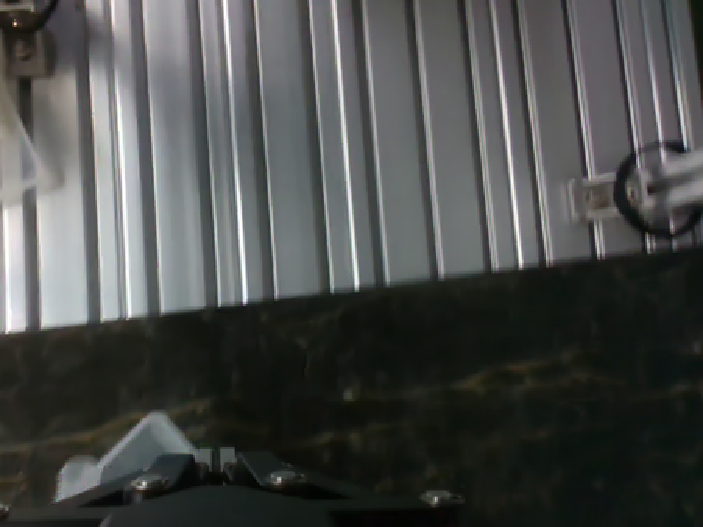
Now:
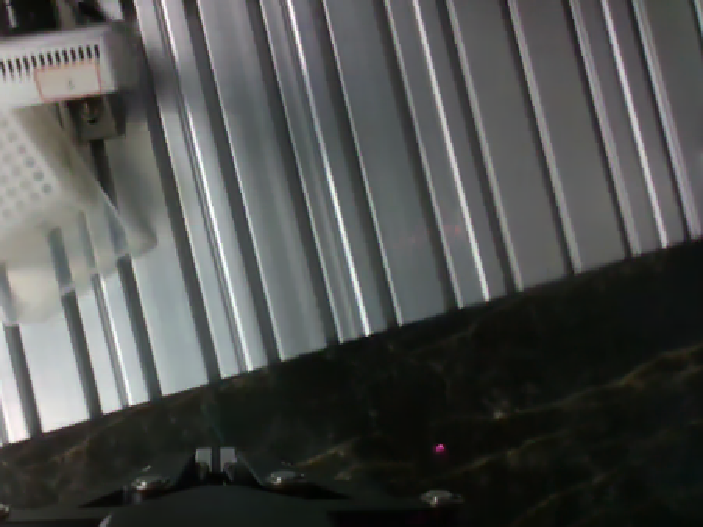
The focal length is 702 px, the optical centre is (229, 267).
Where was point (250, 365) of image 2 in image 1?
[130, 313]
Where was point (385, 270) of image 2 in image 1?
[270, 247]
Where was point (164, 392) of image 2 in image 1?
[43, 325]
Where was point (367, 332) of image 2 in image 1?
[244, 300]
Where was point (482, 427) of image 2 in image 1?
[332, 406]
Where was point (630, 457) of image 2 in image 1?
[463, 456]
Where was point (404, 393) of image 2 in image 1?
[267, 363]
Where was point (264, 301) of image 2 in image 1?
[153, 256]
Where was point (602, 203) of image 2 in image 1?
[471, 221]
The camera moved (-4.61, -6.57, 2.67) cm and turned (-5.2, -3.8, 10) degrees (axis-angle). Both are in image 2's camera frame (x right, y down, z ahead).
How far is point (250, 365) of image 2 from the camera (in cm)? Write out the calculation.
Match in image 1: (130, 313)
Lens distortion: small
Corrected for the turn = (130, 313) rotated by (5.2, 3.8, -10) degrees = (181, 262)
Disparity in y = 262 - 365 = -103 px
Pixels from centre = 262 - 267 = -5 px
Depth = (focal length * move down - pixels from centre * move ahead) / disparity = (702 * (-6.57) - (-5) * 2.67) / (-103) = (-4612.14 - (-13.35)) / (-103) = -4598.79 / (-103) = 44.6 cm
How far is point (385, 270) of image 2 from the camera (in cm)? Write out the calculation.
Match in image 1: (270, 247)
Lens distortion: small
Corrected for the turn = (270, 247) rotated by (5.2, 3.8, -10) degrees = (307, 172)
Disparity in y = 172 - 270 = -98 px
Pixels from centre = 172 - 267 = -95 px
Depth = (focal length * move down - pixels from centre * move ahead) / disparity = (702 * (-6.57) - (-95) * 2.67) / (-98) = (-4612.14 - (-253.65)) / (-98) = -4358.49 / (-98) = 44.5 cm
